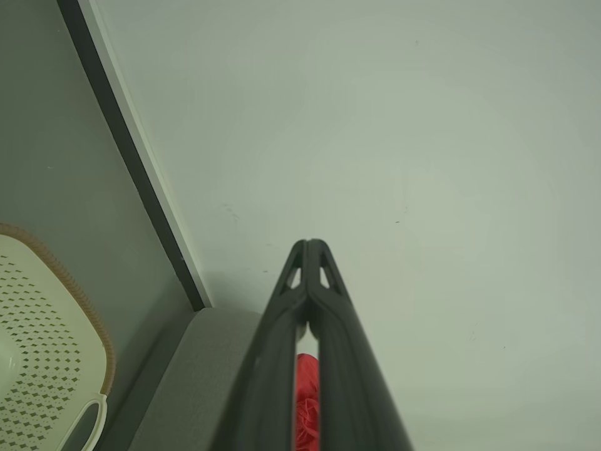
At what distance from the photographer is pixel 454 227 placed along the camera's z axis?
60.0cm

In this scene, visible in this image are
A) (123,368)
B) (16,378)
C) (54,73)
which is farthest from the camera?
(123,368)

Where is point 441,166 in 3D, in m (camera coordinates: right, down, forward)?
(0.264, -0.109, 0.557)

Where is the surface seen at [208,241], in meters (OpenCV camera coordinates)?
(-0.217, 0.038, 0.717)

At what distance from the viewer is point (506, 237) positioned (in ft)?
1.946

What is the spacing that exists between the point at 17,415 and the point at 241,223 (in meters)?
0.478

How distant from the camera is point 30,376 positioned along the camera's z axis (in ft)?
1.294

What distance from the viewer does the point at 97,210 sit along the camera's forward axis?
0.580 meters

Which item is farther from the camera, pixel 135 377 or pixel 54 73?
pixel 135 377

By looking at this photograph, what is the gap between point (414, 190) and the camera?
586 millimetres

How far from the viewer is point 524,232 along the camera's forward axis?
584mm

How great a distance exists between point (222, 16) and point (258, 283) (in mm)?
566

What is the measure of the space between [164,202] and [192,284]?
239mm

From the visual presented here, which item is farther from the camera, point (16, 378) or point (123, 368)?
point (123, 368)

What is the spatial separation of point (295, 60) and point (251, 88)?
0.291 feet

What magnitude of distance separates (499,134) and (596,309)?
1.705 ft

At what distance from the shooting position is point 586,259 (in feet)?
1.958

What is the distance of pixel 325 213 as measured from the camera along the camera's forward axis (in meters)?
0.657

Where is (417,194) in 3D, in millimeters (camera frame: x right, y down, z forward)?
(230, -61, 587)

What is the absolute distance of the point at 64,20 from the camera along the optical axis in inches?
19.57

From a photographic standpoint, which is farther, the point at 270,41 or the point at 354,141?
the point at 354,141

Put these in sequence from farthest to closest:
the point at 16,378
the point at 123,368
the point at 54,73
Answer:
the point at 123,368
the point at 54,73
the point at 16,378

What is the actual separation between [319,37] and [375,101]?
0.460 ft
